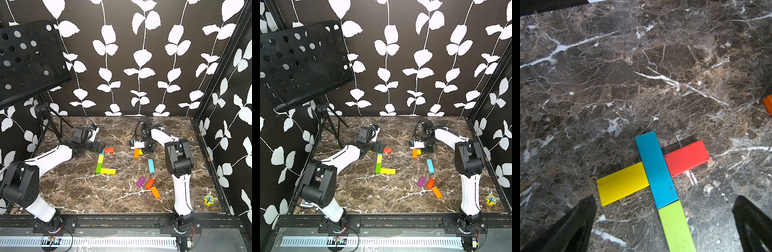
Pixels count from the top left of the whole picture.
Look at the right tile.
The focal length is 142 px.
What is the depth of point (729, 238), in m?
0.18
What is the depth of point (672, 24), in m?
0.28
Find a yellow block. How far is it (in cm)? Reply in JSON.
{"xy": [622, 184], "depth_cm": 17.7}
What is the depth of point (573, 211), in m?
0.08
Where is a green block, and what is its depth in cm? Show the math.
Position in the image: (676, 227)
Opposite edges: (664, 233), (688, 225)
Size in pixels = √((688 - 664)² + (233 - 225)²) = 25 px
Actual size ≈ 3.0 cm
Distance from the camera = focal length · actual size / size in pixels = 142 · 3.0 / 25 = 17.0 cm
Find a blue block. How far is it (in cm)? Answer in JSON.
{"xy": [656, 167], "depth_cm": 18.6}
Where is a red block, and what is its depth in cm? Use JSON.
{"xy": [686, 158], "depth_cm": 19.4}
